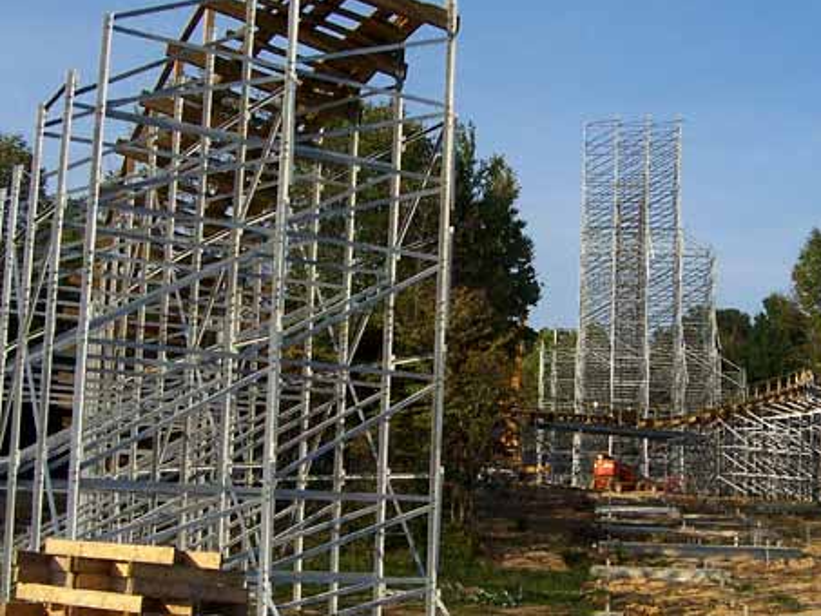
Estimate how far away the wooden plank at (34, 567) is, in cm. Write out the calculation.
Edge pixels: (17, 571), (53, 571)
Real span ≈ 29.0 cm
Apparent span = 53 − 17 = 36 px
Focal length ≈ 1360 px
Depth = focal length × real span / apparent span = 1360 × 29.0 / 36 = 1095.6 cm
